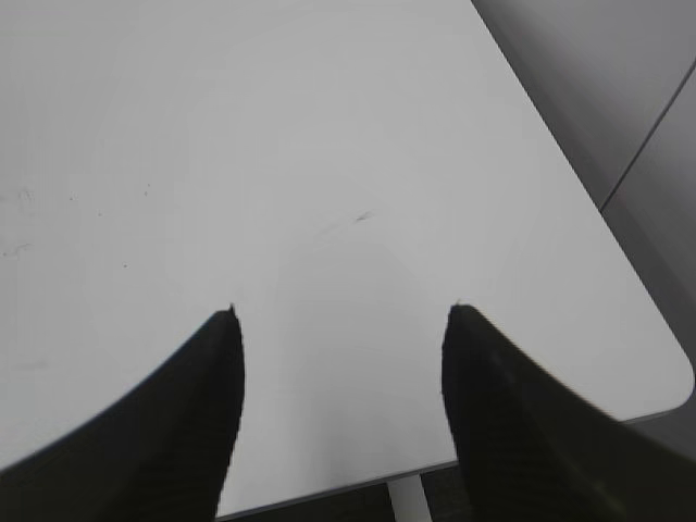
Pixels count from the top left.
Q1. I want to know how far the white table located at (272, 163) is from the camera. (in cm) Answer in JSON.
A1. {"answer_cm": 41.2}

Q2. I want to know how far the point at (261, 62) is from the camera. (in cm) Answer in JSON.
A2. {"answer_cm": 47.8}

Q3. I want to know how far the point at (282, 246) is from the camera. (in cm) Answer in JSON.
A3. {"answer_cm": 37.0}

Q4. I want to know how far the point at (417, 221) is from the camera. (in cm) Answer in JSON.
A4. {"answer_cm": 37.8}

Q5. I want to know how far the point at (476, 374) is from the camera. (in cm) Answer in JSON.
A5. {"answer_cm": 9.7}

